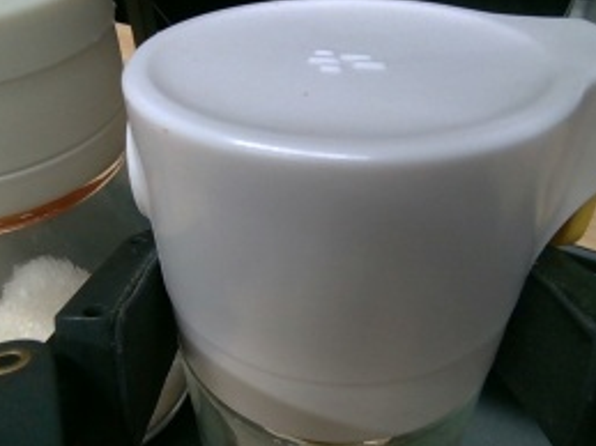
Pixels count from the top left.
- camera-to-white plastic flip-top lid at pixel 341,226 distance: 4 cm.
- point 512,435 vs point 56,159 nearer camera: Point 56,159.
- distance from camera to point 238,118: 4 cm.
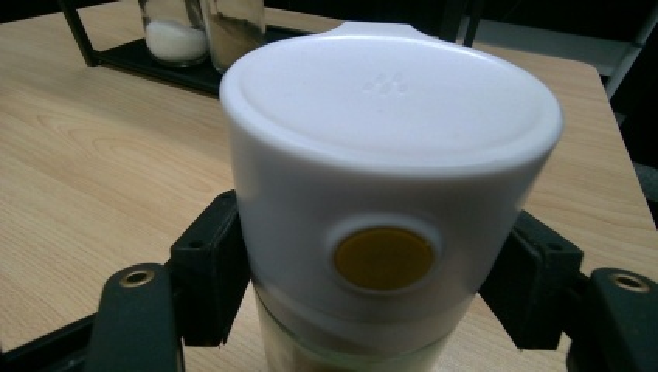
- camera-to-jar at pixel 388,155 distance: 4 cm.
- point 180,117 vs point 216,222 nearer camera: Point 216,222.
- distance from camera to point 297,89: 5 cm.
